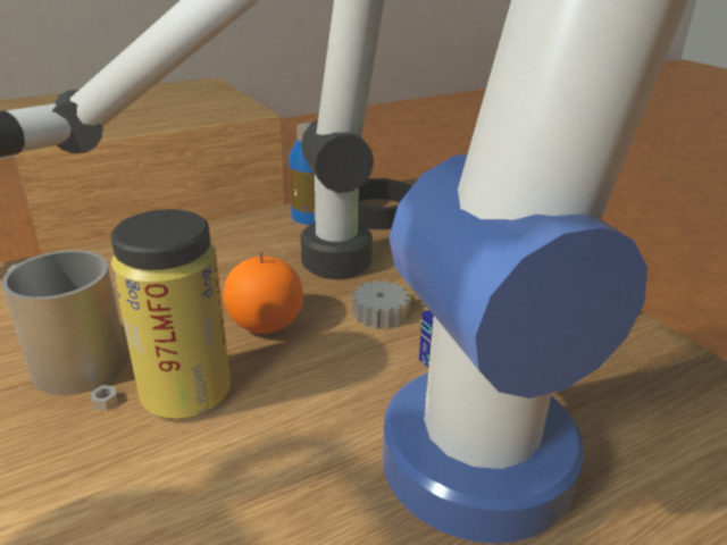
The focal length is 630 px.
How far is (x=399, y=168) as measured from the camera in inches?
106.72

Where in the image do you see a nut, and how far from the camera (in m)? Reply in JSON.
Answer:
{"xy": [103, 397], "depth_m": 0.451}

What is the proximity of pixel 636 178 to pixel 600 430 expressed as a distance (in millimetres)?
2493

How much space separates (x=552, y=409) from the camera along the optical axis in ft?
1.311

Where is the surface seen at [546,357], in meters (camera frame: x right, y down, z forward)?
(0.087, 0.040, 0.299)

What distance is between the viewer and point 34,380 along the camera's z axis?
0.456m

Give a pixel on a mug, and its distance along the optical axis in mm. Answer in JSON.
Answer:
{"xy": [68, 324], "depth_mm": 426}

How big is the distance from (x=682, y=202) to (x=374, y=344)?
2322 mm

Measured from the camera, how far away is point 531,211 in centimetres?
28.1

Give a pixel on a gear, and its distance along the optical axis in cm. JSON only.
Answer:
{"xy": [381, 304], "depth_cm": 53.0}

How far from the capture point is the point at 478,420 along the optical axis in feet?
1.116

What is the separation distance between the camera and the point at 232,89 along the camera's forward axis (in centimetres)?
225.8

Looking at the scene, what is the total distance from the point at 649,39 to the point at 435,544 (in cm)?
27.6

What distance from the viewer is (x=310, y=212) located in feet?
2.280

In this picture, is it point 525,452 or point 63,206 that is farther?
point 63,206

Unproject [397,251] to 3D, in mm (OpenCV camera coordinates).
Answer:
(19, -12, 351)

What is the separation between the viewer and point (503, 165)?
0.281 meters

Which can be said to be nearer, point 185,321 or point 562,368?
point 562,368

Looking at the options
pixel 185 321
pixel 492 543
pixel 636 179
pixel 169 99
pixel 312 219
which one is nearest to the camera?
pixel 492 543

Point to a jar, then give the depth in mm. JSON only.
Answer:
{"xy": [172, 311], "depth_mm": 385}

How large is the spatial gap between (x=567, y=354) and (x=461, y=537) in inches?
4.98
